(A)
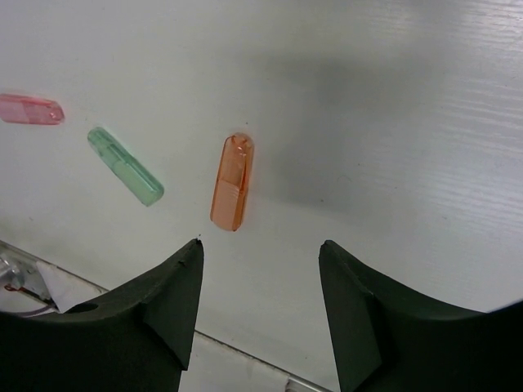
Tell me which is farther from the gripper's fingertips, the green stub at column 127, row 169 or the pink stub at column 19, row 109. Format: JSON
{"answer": "pink stub"}
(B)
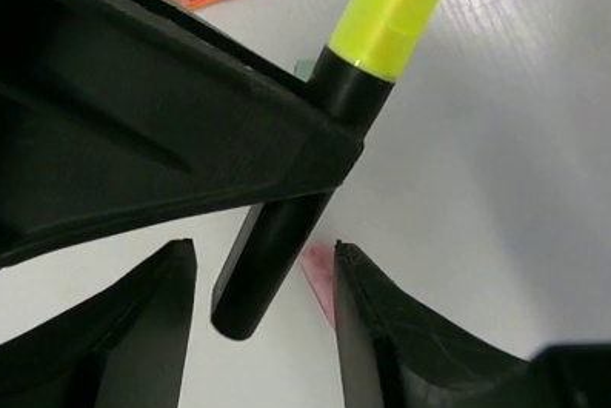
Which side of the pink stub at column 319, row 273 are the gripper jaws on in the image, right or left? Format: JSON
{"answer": "left"}
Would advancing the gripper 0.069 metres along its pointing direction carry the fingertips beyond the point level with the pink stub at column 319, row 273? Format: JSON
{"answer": false}
